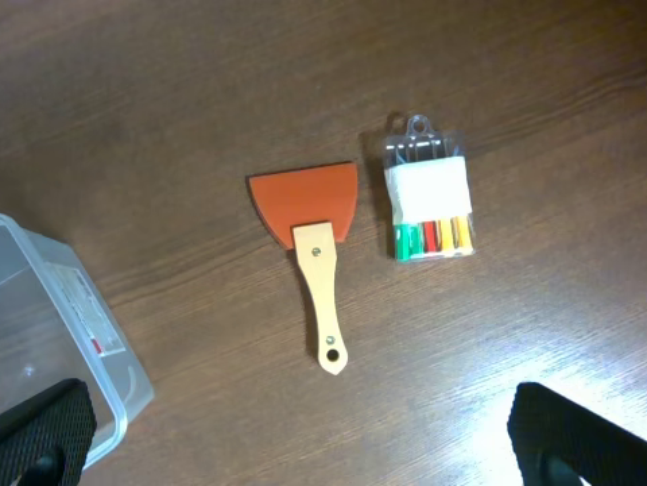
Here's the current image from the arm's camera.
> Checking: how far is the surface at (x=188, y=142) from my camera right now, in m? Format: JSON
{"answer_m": 0.402}
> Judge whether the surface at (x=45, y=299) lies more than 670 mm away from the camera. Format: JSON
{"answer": false}
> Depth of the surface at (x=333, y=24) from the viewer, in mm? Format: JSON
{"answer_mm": 424}
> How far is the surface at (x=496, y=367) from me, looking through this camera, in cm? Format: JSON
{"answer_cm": 39.5}
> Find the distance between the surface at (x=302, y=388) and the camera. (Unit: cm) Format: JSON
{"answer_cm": 38.3}
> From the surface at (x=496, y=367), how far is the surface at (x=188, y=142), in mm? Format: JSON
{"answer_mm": 346}
